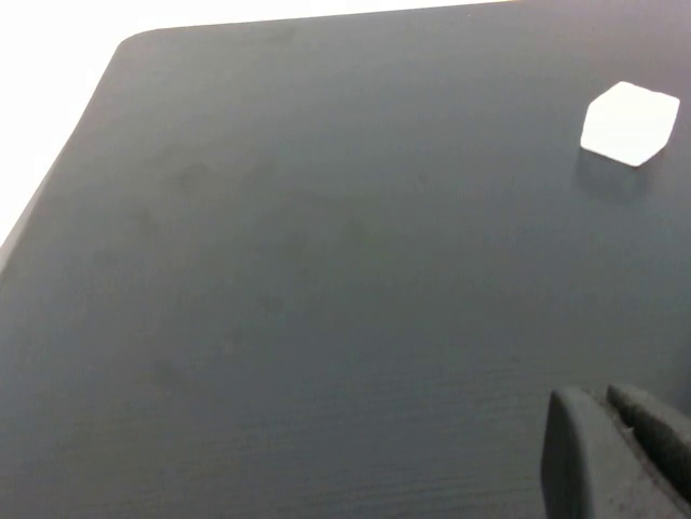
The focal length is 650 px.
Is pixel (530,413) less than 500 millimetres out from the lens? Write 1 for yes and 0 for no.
1
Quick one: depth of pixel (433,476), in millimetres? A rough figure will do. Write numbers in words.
Two hundred seventeen millimetres
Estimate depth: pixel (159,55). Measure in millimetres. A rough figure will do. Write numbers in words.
Five hundred twenty-five millimetres
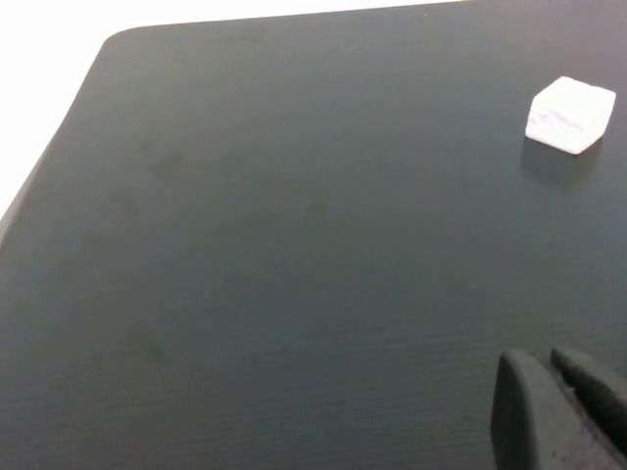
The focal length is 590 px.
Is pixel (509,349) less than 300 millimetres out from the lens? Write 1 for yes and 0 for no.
1
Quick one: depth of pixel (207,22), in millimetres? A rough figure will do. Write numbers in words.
Five hundred seventy-three millimetres
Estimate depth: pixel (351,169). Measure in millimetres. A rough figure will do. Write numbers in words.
Three hundred fifty-six millimetres
